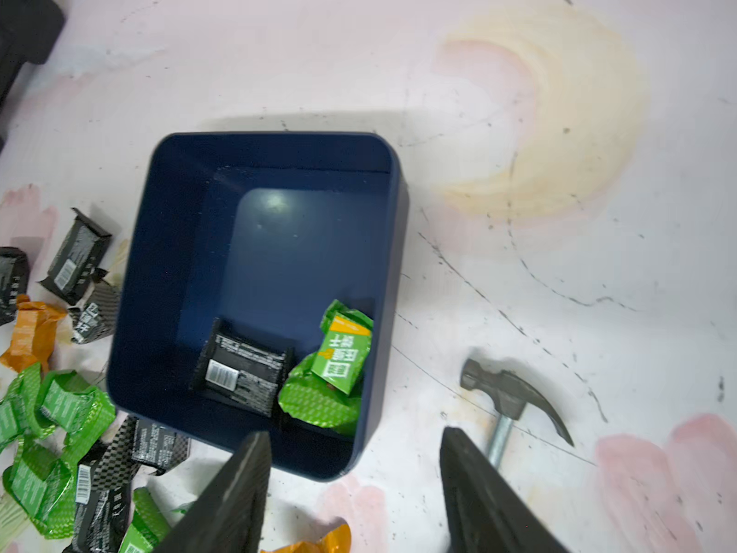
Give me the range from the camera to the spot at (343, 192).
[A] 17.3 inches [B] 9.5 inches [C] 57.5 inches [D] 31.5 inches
[B]

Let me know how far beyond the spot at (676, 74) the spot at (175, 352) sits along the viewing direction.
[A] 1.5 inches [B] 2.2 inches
[B]

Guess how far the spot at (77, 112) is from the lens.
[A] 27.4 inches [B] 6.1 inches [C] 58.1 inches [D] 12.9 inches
[D]

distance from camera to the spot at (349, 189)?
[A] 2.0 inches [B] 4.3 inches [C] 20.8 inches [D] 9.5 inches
[D]

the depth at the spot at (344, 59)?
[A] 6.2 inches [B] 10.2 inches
[B]

